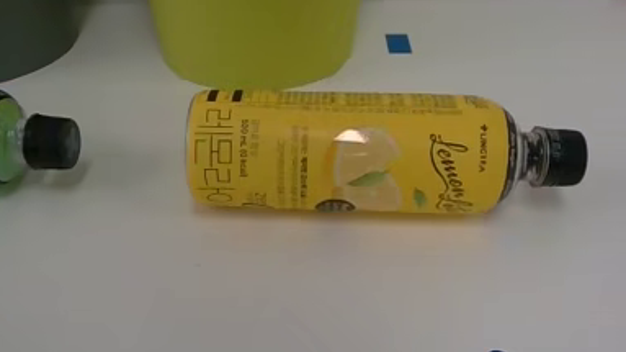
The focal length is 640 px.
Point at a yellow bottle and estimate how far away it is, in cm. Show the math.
Location: (345, 156)
Endpoints: (186, 151), (585, 158)
Size in pixels = sqrt((585 - 186)^2 + (158 - 151)^2) = 399 px
Actual size ≈ 20.7 cm
Distance = focal length * actual size / size in pixels = 640 * 20.7 / 399 = 33.2 cm
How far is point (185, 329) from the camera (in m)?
0.298
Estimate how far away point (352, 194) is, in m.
0.331
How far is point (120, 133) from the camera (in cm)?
43.8
